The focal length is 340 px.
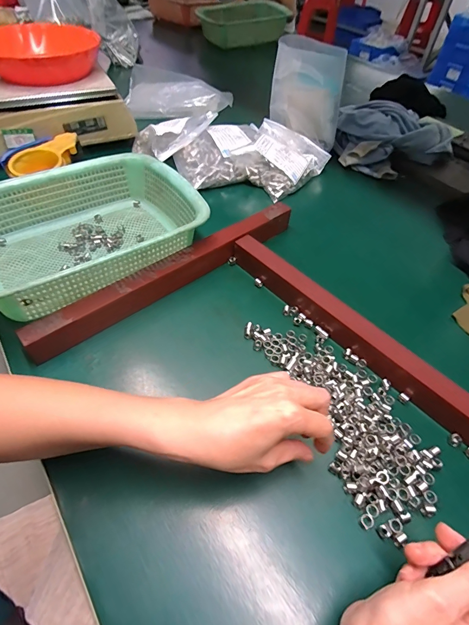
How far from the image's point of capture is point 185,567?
0.264 meters

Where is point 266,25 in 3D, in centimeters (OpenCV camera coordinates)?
(10.1, -91.2, 107.6)

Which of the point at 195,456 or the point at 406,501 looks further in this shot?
the point at 406,501

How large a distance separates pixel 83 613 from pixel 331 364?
1.101ft

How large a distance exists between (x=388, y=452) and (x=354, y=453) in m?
0.032

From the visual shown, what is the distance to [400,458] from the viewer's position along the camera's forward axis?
0.313 meters

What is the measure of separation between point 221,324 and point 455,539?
28.1 cm

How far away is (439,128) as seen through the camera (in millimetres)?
663

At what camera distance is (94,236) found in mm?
501

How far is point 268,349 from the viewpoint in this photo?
1.282 ft

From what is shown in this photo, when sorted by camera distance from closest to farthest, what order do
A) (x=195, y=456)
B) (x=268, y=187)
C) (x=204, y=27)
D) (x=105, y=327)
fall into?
(x=195, y=456) → (x=105, y=327) → (x=268, y=187) → (x=204, y=27)

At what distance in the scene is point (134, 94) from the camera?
80.4cm

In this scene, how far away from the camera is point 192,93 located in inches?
31.13

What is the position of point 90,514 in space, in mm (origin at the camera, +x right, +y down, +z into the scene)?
(-121, 169, 283)

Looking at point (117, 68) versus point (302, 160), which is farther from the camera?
point (117, 68)

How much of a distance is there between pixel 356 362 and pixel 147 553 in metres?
0.274

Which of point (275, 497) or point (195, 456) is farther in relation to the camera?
point (275, 497)

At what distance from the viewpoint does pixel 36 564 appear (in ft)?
1.251

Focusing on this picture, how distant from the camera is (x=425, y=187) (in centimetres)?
63.8

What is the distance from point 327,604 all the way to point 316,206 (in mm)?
561

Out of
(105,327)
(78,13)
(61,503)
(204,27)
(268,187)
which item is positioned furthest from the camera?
(204,27)

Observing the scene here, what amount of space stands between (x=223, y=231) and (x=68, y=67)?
44.3cm

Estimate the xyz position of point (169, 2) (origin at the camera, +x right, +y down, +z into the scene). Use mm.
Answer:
(-220, -1051, 1146)
